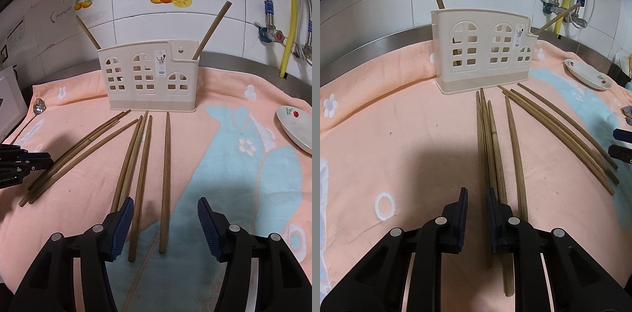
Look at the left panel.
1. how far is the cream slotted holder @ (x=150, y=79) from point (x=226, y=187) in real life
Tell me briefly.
About 218mm, straight-line.
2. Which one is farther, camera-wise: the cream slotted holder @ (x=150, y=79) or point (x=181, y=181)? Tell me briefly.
The cream slotted holder @ (x=150, y=79) is further.
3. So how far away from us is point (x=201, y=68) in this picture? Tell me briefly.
Depth: 294mm.
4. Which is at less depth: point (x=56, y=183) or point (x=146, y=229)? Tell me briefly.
That would be point (x=146, y=229).
